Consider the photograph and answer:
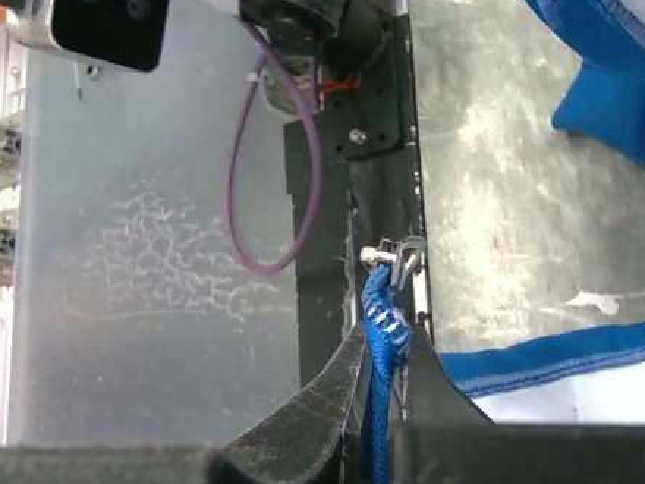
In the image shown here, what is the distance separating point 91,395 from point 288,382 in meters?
0.239

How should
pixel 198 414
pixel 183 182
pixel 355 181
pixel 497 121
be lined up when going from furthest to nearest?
1. pixel 183 182
2. pixel 198 414
3. pixel 355 181
4. pixel 497 121

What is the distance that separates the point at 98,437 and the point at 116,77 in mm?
375

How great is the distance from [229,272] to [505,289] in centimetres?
25.7

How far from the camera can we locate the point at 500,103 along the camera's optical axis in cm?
47.2

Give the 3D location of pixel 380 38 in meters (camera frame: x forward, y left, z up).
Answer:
(0.521, -0.048, 0.165)

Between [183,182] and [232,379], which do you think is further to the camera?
[183,182]

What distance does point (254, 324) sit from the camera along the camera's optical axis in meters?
0.562

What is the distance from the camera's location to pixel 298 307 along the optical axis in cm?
53.7

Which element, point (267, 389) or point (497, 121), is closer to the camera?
point (497, 121)

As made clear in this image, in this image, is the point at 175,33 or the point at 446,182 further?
the point at 175,33

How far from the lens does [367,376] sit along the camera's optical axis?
106 millimetres

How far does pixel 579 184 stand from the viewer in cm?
42.7

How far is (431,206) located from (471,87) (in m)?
0.098

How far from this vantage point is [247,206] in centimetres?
59.0

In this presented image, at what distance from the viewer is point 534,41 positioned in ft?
1.526

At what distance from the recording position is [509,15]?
0.481 metres

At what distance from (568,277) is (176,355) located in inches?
14.27

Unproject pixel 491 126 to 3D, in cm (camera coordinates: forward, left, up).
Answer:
(47.3, -12.9, 8.8)

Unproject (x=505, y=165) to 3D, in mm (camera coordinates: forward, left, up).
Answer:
(461, -136, 57)

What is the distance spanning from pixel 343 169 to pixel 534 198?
6.48 inches

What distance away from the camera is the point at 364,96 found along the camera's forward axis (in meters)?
0.531

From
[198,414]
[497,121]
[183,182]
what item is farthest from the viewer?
[183,182]
